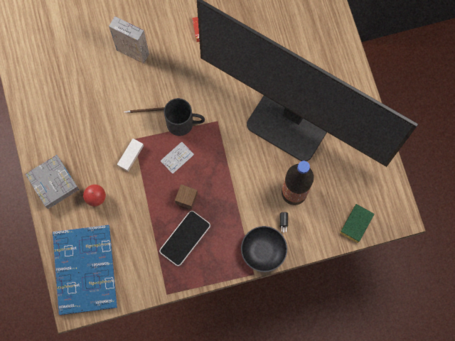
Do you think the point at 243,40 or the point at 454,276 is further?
the point at 454,276

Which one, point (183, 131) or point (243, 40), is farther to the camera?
point (183, 131)

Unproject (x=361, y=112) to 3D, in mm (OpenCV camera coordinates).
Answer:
(335, -145, 2110)

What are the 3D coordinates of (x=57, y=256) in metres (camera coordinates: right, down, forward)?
(-0.485, 0.246, 2.400)

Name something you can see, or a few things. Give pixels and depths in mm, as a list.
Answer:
- phone (185,238): 2418 mm
- box (52,182): 2427 mm

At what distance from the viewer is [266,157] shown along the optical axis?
2489 mm

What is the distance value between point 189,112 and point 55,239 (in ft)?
1.75

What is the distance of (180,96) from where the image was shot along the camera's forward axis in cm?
253.4

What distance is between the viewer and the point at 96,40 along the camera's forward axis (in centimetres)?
257.7

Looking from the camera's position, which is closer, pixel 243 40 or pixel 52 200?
pixel 243 40

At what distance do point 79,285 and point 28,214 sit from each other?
0.96m

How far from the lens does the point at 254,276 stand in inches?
94.54

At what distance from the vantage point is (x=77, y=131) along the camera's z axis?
2506 millimetres

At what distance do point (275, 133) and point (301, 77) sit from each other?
1.277ft

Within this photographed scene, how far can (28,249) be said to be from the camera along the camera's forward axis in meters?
3.23

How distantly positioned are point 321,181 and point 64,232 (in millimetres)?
760

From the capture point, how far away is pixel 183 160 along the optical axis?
2483mm

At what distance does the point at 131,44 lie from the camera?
244.5cm
